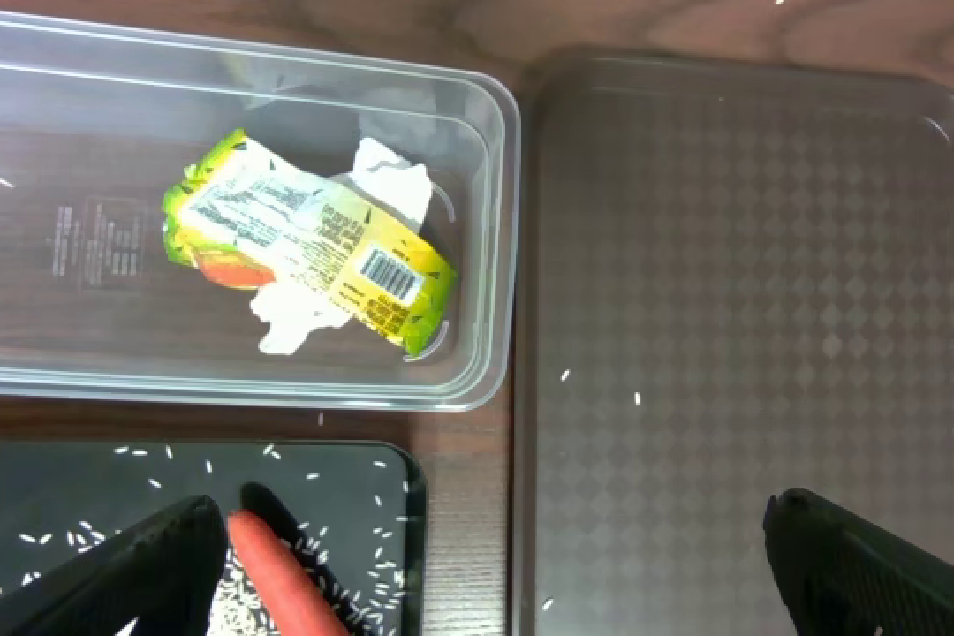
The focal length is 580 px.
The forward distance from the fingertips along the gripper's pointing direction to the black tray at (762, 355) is 22.4 centimeters.
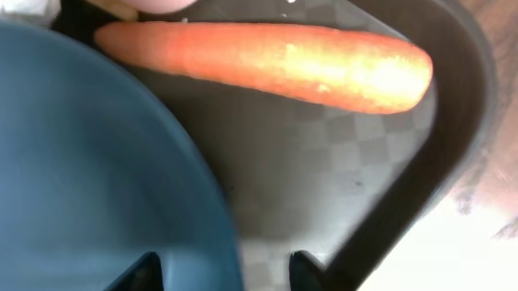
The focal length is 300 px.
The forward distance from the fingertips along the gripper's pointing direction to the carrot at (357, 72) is 3.9 centimeters.
